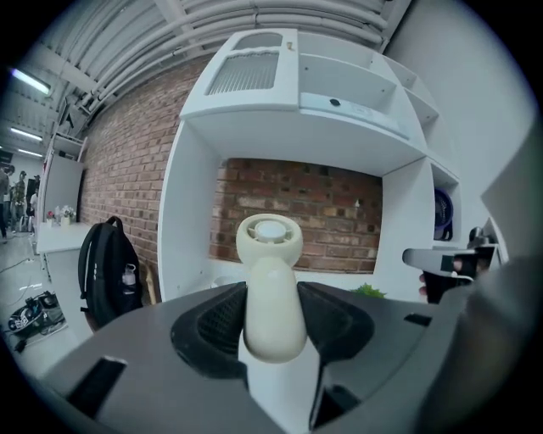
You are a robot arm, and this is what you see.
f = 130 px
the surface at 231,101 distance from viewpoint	230 mm
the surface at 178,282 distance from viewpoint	312 mm
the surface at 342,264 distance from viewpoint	535 mm
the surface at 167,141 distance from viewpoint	588 mm
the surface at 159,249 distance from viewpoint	253 mm
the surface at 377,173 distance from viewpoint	431 mm
